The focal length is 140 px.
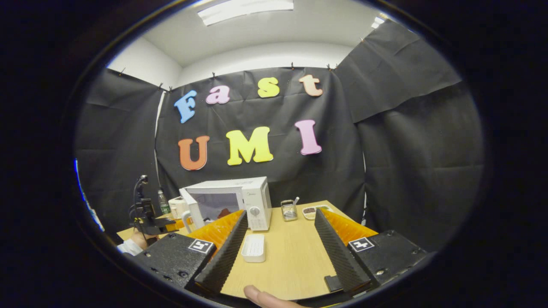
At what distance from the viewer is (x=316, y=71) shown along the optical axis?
1.066 metres

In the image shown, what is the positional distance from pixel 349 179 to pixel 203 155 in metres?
1.171

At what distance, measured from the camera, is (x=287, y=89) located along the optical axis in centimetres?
104.7

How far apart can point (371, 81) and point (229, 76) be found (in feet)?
4.087

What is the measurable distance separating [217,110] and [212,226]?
45.55 inches

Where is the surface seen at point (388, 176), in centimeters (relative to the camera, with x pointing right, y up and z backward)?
(74.4, -15.2, -67.5)

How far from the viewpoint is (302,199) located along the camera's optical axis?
950mm

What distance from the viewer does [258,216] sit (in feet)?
1.754

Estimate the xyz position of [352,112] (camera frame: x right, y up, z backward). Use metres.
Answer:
(0.647, 0.420, -0.968)

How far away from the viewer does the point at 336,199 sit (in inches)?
36.90

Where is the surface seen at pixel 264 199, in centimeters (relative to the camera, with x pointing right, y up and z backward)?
(-5.1, -22.0, -59.3)

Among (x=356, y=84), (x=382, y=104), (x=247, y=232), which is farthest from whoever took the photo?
(x=356, y=84)

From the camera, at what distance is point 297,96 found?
40.55 inches

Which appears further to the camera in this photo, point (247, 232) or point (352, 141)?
point (352, 141)

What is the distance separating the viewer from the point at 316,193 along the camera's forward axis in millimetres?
953

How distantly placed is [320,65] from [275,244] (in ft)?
5.596

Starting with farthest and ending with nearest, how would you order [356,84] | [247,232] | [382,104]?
[356,84] → [382,104] → [247,232]

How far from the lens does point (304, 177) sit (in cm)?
96.9

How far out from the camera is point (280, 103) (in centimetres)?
103.5

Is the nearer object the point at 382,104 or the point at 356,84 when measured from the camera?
the point at 382,104

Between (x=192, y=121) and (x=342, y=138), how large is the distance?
1266 millimetres

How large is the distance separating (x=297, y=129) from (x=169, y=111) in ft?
4.033
